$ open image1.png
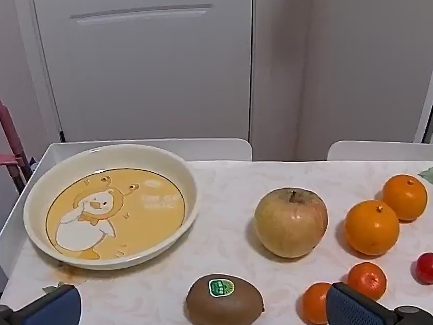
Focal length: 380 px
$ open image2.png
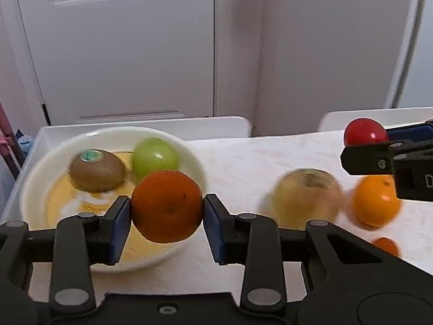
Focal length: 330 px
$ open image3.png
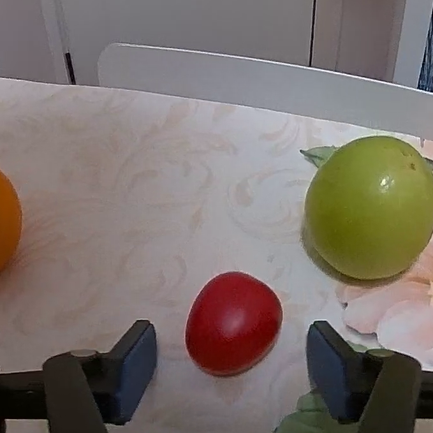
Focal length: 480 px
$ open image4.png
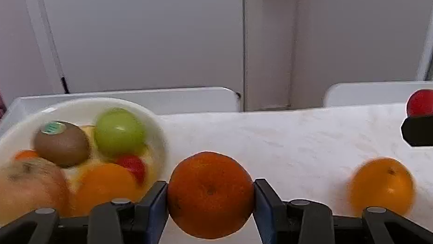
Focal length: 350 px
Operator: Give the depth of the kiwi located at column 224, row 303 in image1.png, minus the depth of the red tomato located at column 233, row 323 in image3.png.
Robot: 15.5 cm.
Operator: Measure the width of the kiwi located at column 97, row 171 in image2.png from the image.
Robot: About 6.4 cm.
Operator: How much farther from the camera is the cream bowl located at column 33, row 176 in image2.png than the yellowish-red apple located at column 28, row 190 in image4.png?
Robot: 10.5 cm.
